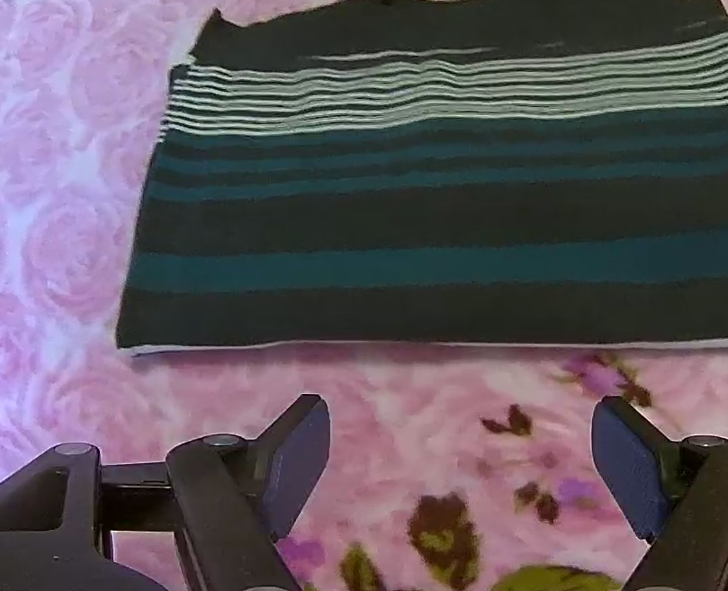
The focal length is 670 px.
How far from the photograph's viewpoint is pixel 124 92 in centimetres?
58.8

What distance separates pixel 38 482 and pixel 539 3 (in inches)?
20.69

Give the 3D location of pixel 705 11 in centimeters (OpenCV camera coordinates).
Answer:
(26.5, -22.4, 44.2)

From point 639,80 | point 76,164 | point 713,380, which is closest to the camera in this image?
point 713,380

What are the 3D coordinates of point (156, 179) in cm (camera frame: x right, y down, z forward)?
(-16.2, -8.6, 49.3)

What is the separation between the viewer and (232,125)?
49.7cm

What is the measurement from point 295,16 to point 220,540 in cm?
54.4

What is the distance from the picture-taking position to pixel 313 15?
1.767ft

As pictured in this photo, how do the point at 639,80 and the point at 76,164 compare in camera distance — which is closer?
the point at 639,80

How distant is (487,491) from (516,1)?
38.4cm

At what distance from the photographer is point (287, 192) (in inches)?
18.39

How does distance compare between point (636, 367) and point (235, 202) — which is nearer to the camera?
point (636, 367)

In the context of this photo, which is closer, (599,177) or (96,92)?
(599,177)

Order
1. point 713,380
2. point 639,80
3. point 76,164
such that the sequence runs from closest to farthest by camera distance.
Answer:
point 713,380, point 639,80, point 76,164

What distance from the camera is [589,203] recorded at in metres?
0.414

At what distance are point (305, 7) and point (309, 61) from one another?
96 millimetres

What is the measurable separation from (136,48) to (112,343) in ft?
0.997

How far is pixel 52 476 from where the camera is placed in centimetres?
8.5

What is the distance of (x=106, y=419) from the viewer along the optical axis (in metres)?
0.467

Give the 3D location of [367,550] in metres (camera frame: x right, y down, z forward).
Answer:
(-0.001, 0.157, 0.390)

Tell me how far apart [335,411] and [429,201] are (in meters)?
0.152

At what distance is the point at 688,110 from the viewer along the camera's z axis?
0.417 meters

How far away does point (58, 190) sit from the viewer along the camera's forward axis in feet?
1.859
